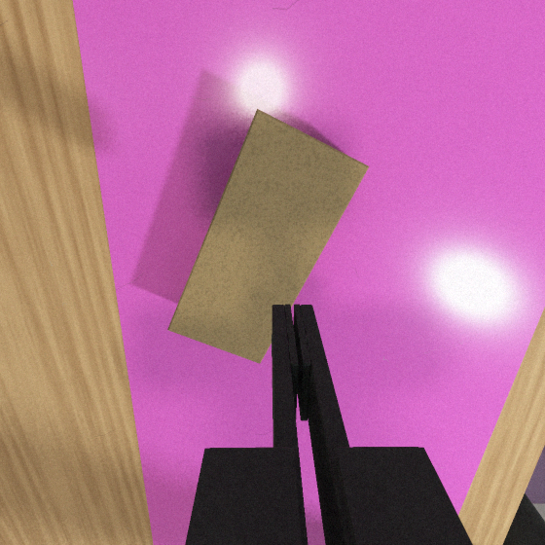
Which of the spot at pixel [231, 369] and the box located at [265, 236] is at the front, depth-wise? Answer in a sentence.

Depth-wise, of the spot at pixel [231, 369] and the box located at [265, 236], the nearer is the box located at [265, 236].

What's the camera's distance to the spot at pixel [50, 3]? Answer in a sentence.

Judging by eye, the spot at pixel [50, 3] is 0.147 meters from the camera.

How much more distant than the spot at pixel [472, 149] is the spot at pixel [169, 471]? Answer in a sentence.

The spot at pixel [169, 471] is more remote from the camera than the spot at pixel [472, 149] by 0.089 meters.

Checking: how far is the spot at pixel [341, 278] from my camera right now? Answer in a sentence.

The range from the camera to the spot at pixel [341, 278] is 0.201 meters.

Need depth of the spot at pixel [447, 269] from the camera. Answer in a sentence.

From the lens, the spot at pixel [447, 269] is about 0.200 meters away.

